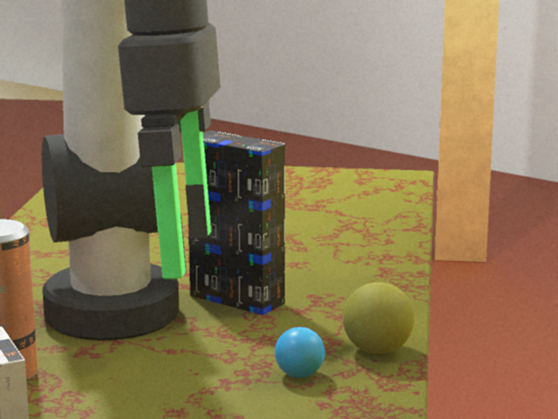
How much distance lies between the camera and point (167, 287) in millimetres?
1184

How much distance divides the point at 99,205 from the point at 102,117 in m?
0.082

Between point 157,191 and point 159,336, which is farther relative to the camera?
point 159,336

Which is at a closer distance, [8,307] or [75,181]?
[8,307]

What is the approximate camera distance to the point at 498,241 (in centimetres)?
372.3

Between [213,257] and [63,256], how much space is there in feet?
0.741

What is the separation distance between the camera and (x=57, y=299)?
115.9 cm

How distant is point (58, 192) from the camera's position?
1.111 m

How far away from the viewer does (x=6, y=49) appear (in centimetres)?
595.7

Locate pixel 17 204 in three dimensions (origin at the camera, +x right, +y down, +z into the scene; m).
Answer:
(-0.852, -0.016, 4.081)

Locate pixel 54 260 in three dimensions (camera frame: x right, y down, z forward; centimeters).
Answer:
(-24.4, 5.5, 136.1)

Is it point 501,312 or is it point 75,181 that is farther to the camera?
point 501,312

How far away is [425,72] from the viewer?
14.933 feet

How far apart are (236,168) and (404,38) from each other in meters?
3.477

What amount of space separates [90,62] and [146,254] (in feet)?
0.669

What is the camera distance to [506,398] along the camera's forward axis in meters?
2.717

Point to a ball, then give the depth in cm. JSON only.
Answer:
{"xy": [378, 318], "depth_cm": 108.7}

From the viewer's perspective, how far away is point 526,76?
4.306m
